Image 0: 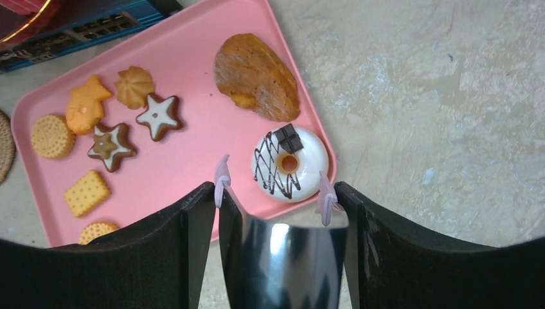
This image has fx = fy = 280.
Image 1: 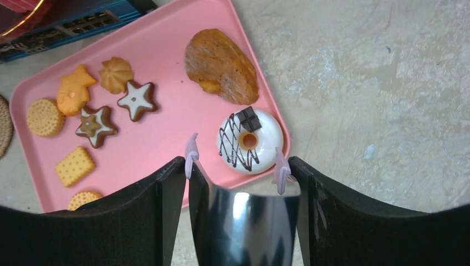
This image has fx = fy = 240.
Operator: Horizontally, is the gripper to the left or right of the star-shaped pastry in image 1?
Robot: Right.
